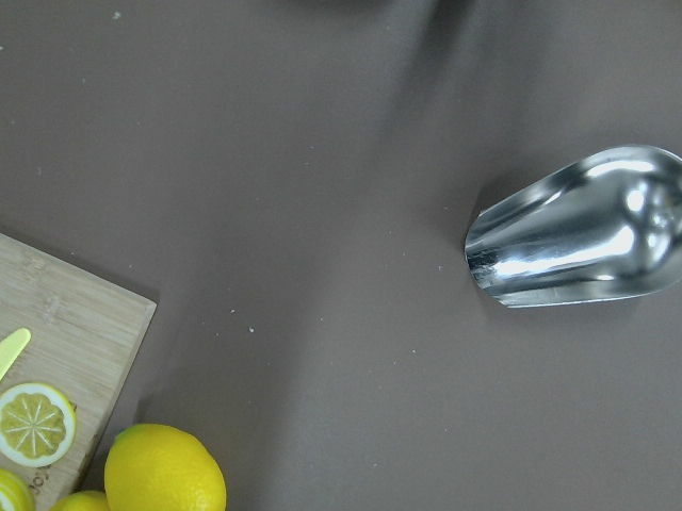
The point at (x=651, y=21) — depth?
0.349 m.
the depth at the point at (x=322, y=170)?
0.355 m.
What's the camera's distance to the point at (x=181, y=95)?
0.356 m.
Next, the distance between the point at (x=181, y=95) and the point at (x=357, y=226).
0.159 m.
